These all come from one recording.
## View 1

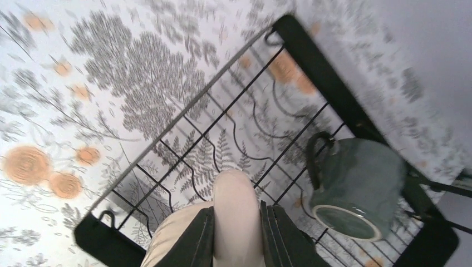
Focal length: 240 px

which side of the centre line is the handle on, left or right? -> right
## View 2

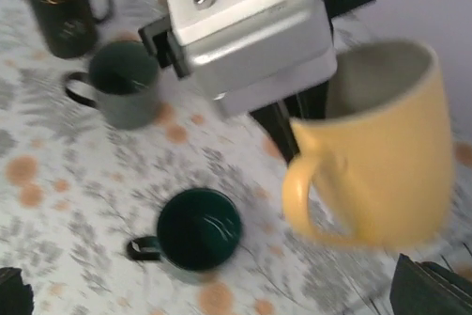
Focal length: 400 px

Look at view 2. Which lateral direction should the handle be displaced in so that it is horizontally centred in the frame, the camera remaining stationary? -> right
